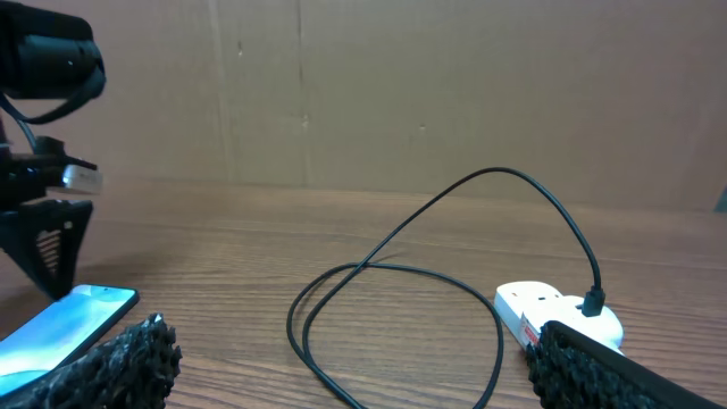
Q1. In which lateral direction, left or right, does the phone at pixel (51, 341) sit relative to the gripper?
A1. left

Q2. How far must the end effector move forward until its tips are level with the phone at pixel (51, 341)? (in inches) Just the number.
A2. 6.6

